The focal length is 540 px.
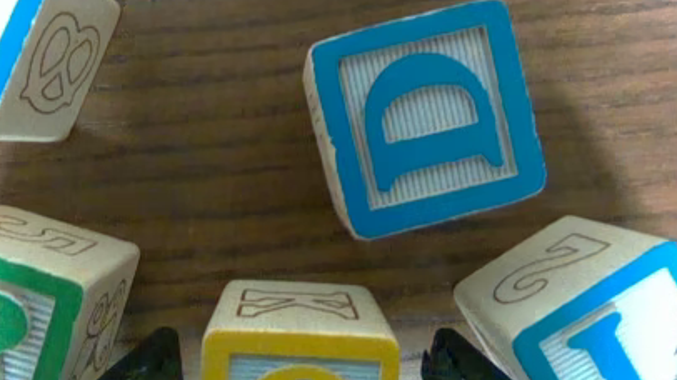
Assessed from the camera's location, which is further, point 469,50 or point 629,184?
point 629,184

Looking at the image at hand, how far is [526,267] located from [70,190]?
0.089 metres

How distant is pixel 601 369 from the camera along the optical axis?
8.5 cm

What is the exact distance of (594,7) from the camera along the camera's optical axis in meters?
0.113

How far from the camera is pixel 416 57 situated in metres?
0.079

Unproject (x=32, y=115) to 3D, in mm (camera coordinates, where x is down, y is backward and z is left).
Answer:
(-12, -85, 50)

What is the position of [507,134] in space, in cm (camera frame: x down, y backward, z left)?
(-0.8, -8.1, -2.5)

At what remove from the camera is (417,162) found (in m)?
0.080

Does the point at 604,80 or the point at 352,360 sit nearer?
the point at 352,360

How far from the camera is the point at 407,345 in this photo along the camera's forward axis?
0.373 ft

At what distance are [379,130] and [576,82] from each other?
0.186 ft

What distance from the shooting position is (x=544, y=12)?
4.41 inches

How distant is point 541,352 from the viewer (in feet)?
0.276

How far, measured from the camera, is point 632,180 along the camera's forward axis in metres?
0.116

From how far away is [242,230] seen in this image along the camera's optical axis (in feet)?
0.357

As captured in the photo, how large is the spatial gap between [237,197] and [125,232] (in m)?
0.024

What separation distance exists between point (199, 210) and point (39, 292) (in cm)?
3.6

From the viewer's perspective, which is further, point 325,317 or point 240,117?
point 240,117

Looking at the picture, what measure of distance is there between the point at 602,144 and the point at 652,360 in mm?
46

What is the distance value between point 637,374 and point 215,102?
8.6cm

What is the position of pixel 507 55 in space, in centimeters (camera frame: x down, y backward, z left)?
(-2.0, -8.1, -2.5)
